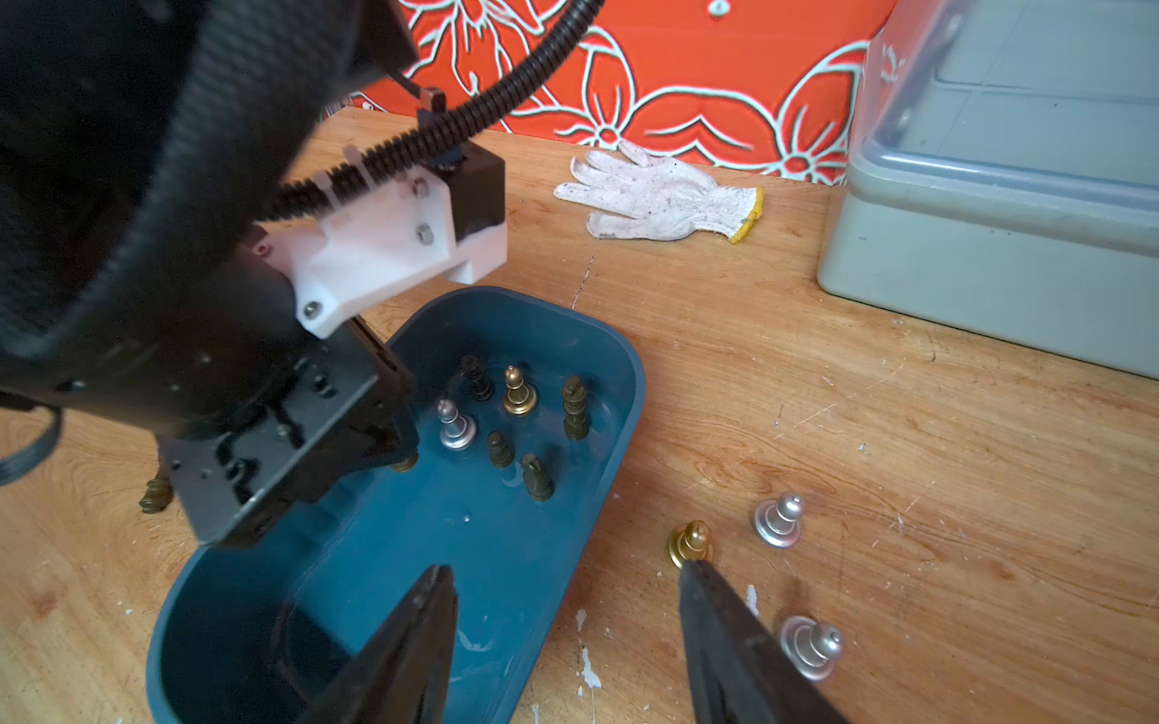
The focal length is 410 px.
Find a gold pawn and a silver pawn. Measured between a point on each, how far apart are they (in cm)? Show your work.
Gold pawn: pixel (690, 541), depth ≈ 20.7 cm
Silver pawn: pixel (456, 435), depth ≈ 27.8 cm
Gap in the image plane ≈ 14.3 cm
Depth gap = 27.8 - 20.7 = 7.1 cm
Straight-line distance = √(gap in the image plane² + depth gap²) = √(14.3² + 7.1²) = 16.0 cm
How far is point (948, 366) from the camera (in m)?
0.293
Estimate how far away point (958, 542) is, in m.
0.227
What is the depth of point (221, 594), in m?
0.200
